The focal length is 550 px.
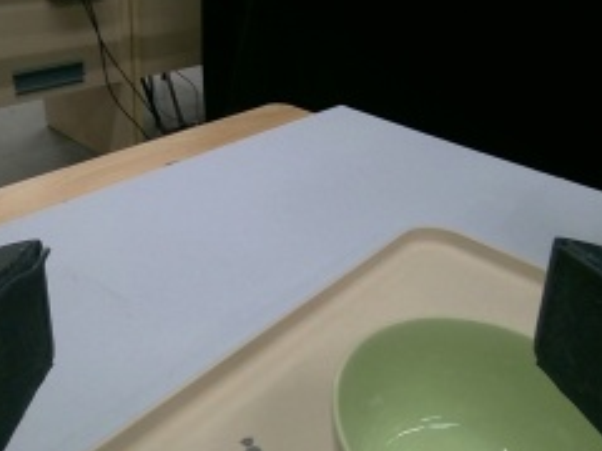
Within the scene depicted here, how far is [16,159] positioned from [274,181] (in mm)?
1561

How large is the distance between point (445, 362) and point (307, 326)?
3.84 inches

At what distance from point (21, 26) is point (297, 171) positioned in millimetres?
1140

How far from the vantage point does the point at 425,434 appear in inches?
10.57

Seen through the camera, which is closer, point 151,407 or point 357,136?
point 151,407

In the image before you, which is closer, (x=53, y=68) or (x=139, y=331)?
(x=139, y=331)

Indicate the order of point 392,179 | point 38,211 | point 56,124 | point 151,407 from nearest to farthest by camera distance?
point 151,407, point 38,211, point 392,179, point 56,124

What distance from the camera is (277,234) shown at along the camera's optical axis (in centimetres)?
43.0

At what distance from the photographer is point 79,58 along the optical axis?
1466 mm

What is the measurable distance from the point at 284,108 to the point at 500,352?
542 mm

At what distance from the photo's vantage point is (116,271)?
363 millimetres

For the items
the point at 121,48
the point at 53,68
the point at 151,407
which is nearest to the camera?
the point at 151,407

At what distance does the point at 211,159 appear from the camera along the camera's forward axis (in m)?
0.533

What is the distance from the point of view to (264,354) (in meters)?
0.312

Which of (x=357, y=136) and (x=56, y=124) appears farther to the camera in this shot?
(x=56, y=124)

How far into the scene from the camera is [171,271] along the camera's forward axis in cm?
37.1

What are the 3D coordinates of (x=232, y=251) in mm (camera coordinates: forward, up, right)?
(402, -20, -52)

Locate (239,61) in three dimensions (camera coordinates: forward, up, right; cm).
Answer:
(150.2, 45.5, -17.3)

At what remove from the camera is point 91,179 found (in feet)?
1.674

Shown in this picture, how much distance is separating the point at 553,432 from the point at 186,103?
1891 millimetres

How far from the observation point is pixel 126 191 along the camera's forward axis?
1.505ft

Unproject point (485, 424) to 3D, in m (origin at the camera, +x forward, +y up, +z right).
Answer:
(0.263, -0.093, 0.085)

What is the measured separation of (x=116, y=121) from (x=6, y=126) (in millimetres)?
592
